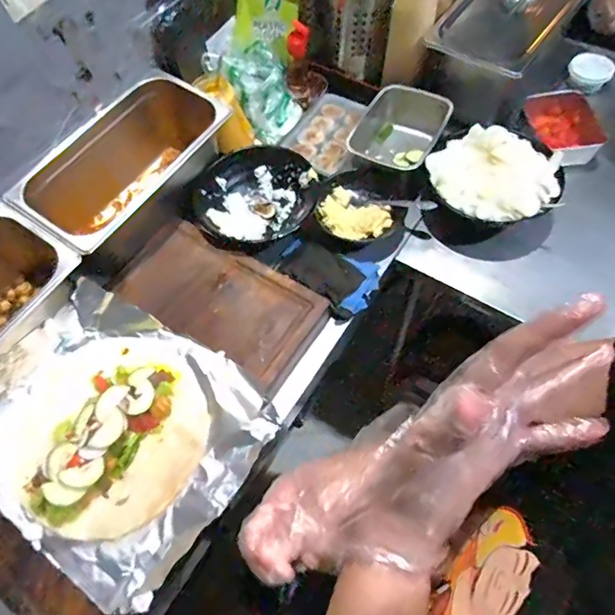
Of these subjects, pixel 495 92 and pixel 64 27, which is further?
pixel 495 92

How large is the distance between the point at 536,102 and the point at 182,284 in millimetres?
648

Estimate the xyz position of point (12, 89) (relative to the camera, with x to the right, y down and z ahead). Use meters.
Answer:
(-0.387, -0.287, 0.587)

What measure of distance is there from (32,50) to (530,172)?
70.9cm

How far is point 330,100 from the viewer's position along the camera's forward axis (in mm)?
871

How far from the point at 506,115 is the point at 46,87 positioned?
2.309ft

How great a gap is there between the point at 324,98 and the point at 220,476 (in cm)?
68.6

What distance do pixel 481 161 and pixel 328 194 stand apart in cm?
23.9

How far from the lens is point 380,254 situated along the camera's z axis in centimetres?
72.4

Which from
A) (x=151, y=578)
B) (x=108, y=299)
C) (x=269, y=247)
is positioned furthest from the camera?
(x=269, y=247)

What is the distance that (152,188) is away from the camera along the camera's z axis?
715mm

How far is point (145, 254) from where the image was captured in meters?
0.697

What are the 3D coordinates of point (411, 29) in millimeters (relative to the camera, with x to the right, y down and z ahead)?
(169, -454, 749)

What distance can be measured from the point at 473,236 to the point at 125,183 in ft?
1.948

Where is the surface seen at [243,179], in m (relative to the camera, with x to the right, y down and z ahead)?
(-0.109, -0.216, 0.777)

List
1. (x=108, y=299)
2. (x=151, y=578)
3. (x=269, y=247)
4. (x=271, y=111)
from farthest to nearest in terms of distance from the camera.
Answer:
(x=271, y=111), (x=269, y=247), (x=108, y=299), (x=151, y=578)

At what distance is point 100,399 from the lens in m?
0.559

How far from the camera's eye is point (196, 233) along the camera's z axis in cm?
71.6

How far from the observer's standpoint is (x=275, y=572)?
0.293 m

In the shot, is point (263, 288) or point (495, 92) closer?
point (263, 288)

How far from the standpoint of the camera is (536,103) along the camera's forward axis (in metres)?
0.777

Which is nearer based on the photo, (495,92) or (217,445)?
(217,445)

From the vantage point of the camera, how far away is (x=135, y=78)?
27.81 inches
